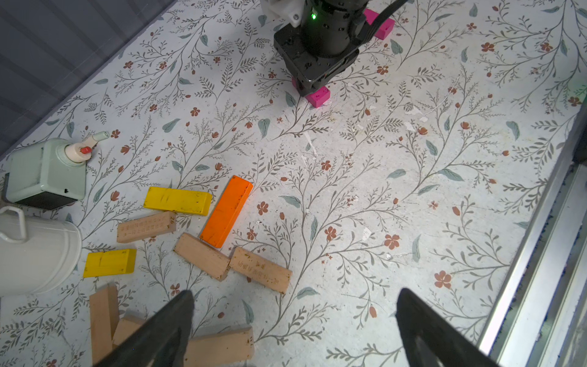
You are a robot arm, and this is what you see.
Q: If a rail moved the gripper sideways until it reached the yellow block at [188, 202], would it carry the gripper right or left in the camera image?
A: Left
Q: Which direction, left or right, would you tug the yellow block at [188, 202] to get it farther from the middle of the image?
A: Left
